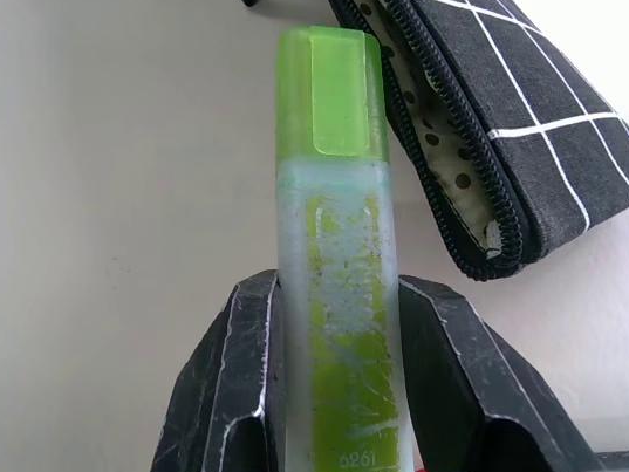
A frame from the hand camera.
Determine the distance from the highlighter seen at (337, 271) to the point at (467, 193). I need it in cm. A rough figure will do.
5 cm

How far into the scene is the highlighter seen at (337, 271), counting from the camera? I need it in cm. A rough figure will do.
9 cm

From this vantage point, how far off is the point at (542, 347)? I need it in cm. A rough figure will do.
16 cm

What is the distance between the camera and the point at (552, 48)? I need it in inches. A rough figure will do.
6 in

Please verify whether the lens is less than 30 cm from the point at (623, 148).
yes

